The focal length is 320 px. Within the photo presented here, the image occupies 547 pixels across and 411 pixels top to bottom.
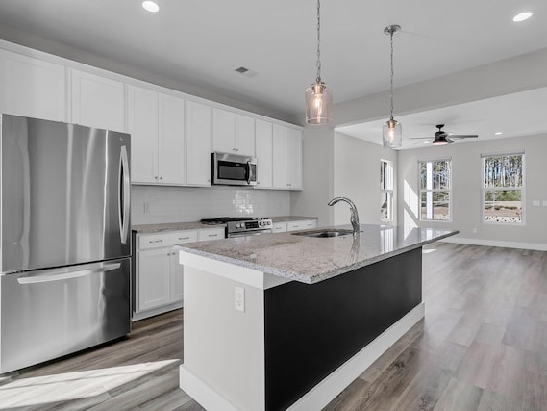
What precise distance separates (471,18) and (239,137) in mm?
2821

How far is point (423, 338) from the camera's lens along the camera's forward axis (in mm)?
2705

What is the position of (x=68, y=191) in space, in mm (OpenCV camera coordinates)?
(-1556, -110, 2400)

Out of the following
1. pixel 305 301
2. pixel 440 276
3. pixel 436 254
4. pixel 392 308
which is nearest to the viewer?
pixel 305 301

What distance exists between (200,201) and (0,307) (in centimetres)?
248

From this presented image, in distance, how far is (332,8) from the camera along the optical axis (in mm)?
2583

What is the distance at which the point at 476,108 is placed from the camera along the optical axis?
15.9ft

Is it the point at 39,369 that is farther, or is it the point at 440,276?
the point at 440,276

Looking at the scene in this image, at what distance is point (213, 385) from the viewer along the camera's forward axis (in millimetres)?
1815

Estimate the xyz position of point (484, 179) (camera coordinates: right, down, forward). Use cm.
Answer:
(523, -64, 786)

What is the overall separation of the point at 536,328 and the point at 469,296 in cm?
91

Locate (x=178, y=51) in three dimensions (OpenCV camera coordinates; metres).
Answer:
(-1.00, -1.62, 3.32)

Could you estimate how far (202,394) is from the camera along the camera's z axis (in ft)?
6.08

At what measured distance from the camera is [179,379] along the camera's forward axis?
2065mm

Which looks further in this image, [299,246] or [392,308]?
[392,308]

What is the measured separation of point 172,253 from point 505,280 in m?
4.57

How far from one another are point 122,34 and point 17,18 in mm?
823

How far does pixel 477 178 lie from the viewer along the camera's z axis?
7.91m

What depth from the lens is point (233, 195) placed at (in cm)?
478

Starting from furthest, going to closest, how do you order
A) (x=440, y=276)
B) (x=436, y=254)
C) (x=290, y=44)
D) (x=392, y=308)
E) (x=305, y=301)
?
(x=436, y=254)
(x=440, y=276)
(x=290, y=44)
(x=392, y=308)
(x=305, y=301)

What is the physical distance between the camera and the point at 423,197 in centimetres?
890

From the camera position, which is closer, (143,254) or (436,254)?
(143,254)

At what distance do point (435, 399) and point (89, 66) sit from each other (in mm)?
3775
